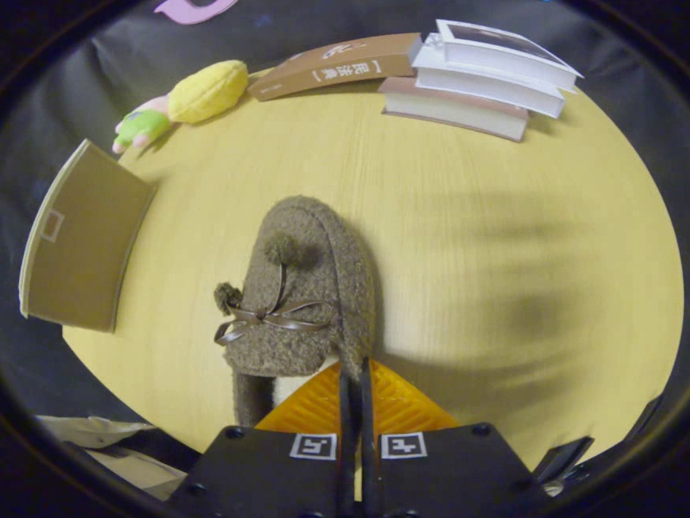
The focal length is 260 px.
<question>Not the pixel distance, the real one: how far is the table at pixel (480,247) from the point at (504,403)? Roughly is fine.</question>
<answer>About 15 cm, straight-line.</answer>
<question>Tell me the distance between the point at (198,287) and the point at (398,102). Roughly is fine.</question>
<answer>About 32 cm.</answer>
<question>Tell me the distance from the viewpoint to the point at (504,403). Roughly is fine.</question>
<answer>The point at (504,403) sits about 14 cm away.</answer>
<question>Of the two, the table at pixel (480,247) and the point at (198,287), which one is farther back?</question>
<answer>That's the point at (198,287).</answer>
<question>Need the closer of the point at (433,311) and the point at (398,102) to the camera.</question>
<answer>The point at (433,311) is nearer.</answer>
<question>At what distance from the camera does the point at (183,378) appear? Roughly is fine.</question>
<answer>Roughly 22 cm.</answer>
<question>Depth of the point at (546,163) from the viewer? Roughly is fine.</question>
<answer>Around 19 cm.</answer>
